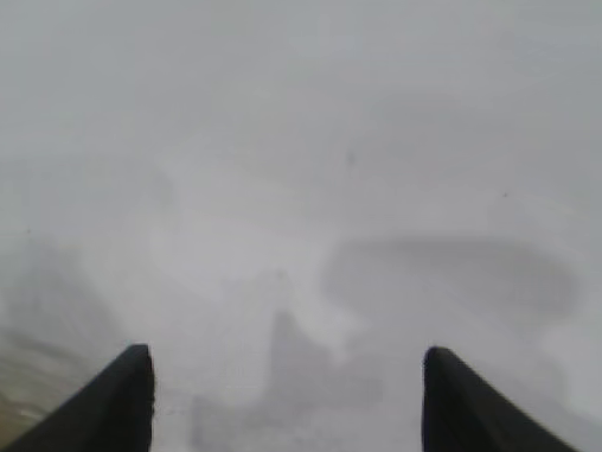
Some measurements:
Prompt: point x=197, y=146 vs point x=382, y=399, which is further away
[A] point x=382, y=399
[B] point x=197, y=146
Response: [B]

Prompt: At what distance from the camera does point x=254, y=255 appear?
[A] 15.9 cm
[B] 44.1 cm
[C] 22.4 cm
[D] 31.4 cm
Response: [C]

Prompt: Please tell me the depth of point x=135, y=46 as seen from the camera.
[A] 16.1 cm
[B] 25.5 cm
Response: [B]

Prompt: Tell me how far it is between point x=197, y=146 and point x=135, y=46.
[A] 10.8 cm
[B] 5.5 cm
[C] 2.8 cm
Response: [B]

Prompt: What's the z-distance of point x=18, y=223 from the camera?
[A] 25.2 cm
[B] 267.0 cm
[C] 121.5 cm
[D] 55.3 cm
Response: [A]

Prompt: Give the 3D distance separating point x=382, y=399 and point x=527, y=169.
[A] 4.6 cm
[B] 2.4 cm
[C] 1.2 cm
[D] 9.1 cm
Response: [D]

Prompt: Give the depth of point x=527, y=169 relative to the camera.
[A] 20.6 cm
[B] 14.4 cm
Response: [A]

